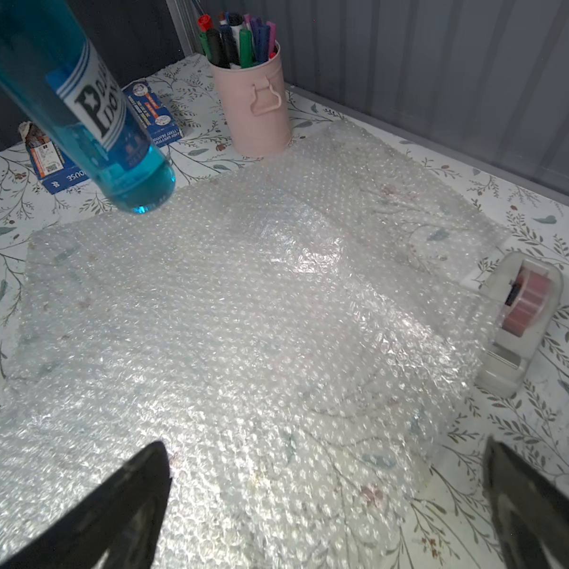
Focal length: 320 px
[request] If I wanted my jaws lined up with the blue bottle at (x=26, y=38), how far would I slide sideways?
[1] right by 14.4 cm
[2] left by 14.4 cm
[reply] [2]
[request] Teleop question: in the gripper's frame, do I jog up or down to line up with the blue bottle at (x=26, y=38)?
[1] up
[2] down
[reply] [1]
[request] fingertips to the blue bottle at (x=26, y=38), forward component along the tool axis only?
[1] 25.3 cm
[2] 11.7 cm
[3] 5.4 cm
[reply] [2]
